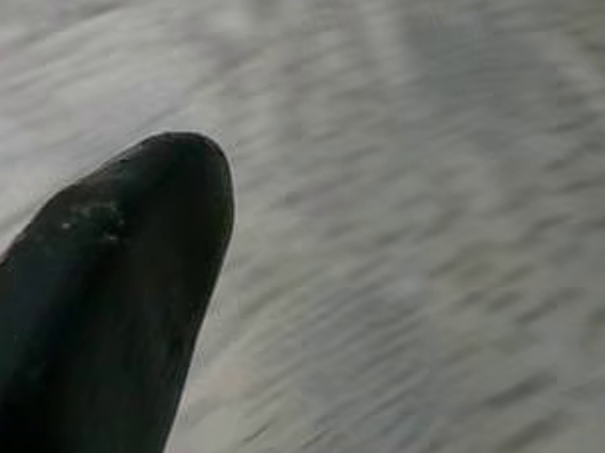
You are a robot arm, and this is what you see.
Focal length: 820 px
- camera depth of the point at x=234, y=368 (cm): 25.4
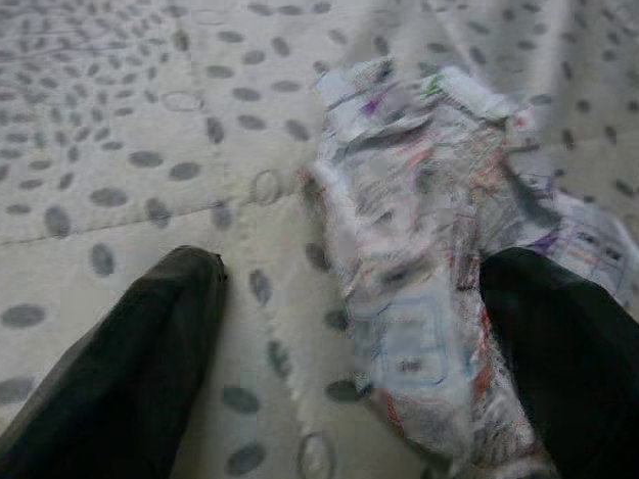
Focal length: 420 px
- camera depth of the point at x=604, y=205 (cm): 12.5
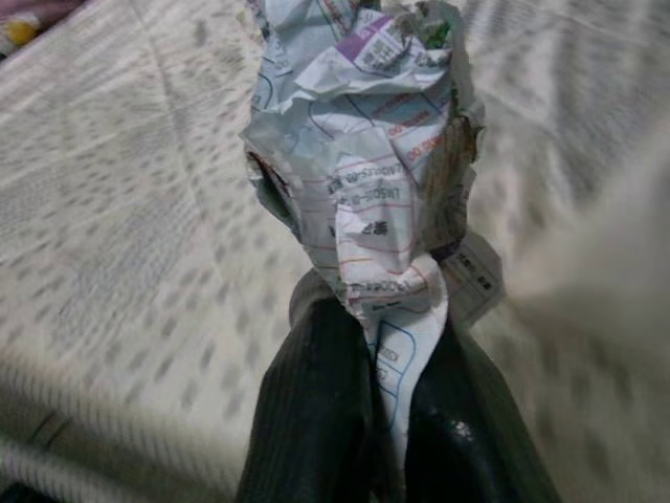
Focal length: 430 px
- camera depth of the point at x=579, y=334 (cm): 14.7
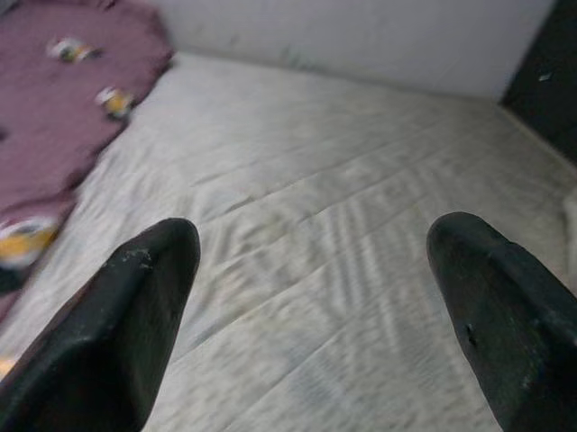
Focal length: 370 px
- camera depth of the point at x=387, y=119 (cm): 102.0
